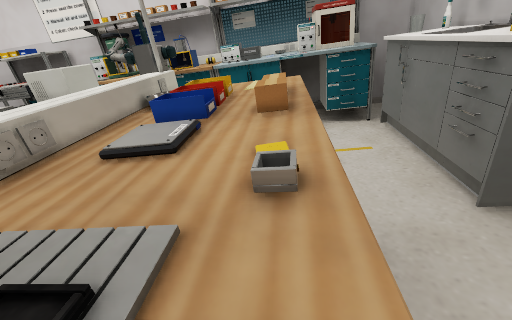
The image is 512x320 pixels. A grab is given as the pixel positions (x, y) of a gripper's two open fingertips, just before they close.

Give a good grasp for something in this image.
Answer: [[249, 177], [304, 174]]

